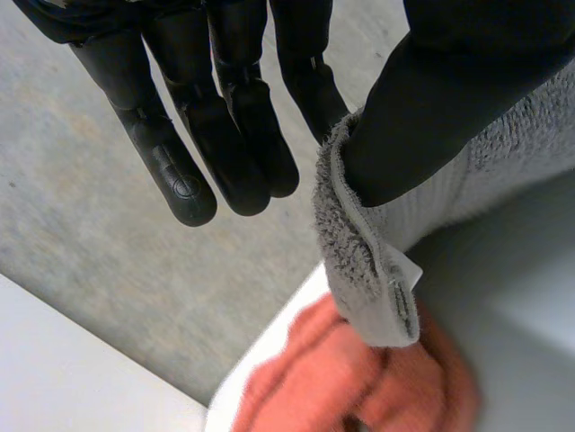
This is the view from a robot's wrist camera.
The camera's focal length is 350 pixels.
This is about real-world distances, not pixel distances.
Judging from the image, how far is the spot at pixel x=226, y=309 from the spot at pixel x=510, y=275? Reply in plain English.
Around 46.6 centimetres, point to point.
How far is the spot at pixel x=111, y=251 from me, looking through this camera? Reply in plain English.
Its depth is about 58.0 centimetres.
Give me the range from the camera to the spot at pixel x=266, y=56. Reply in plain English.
It's roughly 57.2 centimetres from the lens.
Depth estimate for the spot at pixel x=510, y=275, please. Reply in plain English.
25.6 centimetres or so.
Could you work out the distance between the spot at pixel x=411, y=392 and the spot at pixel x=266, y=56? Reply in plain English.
Best guess: 52.4 centimetres.
